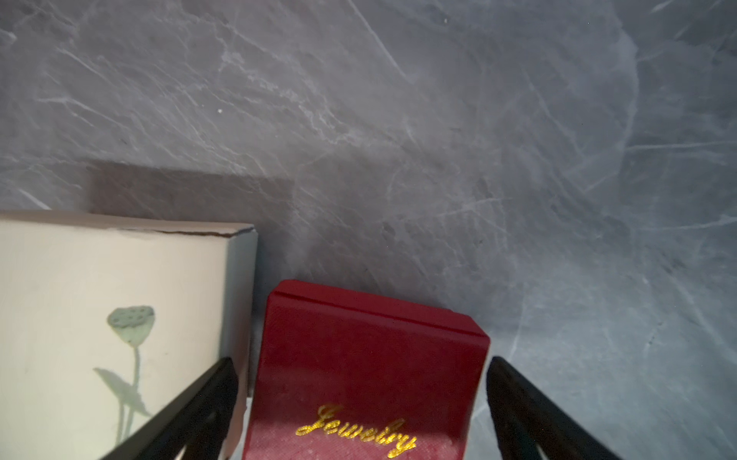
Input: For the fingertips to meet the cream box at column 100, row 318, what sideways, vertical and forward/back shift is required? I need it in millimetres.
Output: 93 millimetres left; 19 millimetres up; 5 millimetres forward
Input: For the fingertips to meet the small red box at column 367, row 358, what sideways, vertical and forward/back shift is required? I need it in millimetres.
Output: 2 millimetres right; 6 millimetres up; 0 millimetres forward
